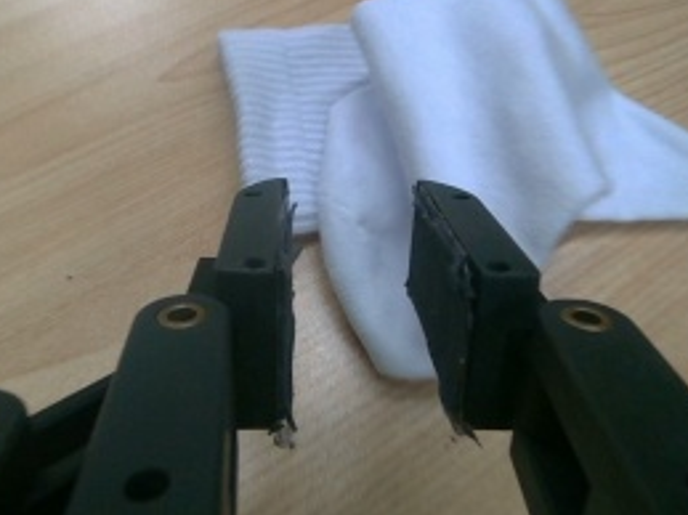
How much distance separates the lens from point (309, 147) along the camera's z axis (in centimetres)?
15.9

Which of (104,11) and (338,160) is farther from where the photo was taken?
(104,11)

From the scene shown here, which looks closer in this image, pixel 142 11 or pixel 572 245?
pixel 572 245

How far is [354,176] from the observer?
0.145 m

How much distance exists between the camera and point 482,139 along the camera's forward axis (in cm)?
13.9

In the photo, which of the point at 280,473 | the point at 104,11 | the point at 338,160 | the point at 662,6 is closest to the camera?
the point at 280,473

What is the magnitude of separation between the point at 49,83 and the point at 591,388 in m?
0.167

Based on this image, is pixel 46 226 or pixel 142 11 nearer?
pixel 46 226

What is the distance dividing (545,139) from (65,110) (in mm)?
132

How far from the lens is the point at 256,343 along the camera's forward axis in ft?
0.275

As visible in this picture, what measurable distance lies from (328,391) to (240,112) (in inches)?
3.16

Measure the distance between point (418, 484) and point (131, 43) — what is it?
0.150 meters

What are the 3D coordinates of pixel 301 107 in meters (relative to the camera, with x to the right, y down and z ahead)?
(-0.012, -0.043, 0.164)

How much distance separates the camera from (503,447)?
0.444 ft

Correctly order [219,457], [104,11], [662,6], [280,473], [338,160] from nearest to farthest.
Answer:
[219,457]
[280,473]
[338,160]
[104,11]
[662,6]

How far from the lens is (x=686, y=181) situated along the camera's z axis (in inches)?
6.50

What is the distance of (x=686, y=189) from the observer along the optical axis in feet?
0.538

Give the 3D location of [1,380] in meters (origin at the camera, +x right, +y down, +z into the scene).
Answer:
(-0.080, 0.029, 0.130)

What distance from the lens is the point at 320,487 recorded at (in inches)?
5.03

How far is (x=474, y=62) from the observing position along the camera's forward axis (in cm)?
14.0

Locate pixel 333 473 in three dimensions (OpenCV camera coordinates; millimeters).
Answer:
(-3, 48, 129)

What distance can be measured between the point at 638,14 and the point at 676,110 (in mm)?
41
